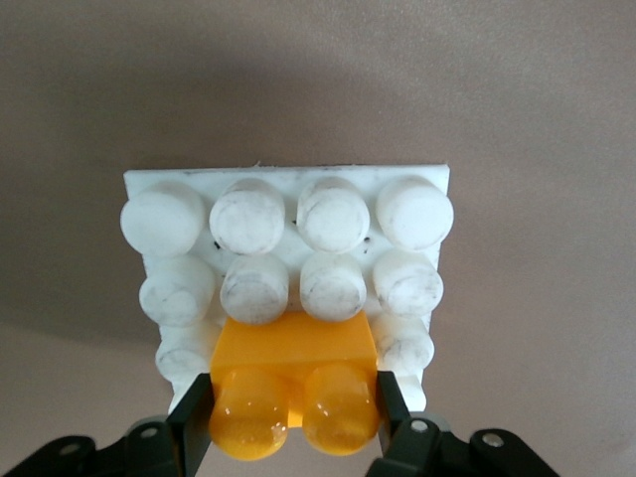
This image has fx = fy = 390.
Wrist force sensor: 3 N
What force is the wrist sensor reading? The wrist force sensor reads 3 N.
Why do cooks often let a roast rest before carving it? Resting helps the meat hold on to its juices when it is cut.
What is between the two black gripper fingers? A yellow-orange block with round studs.
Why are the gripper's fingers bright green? The gripper's fingers are black, not green.
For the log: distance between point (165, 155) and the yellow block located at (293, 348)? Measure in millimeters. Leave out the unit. 92
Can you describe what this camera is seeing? A white piece with rows of round studs sits on a plain brownish-grey surface. In front of it, a yellow-orange studded block is between two black gripper fingers at the bottom of the view.
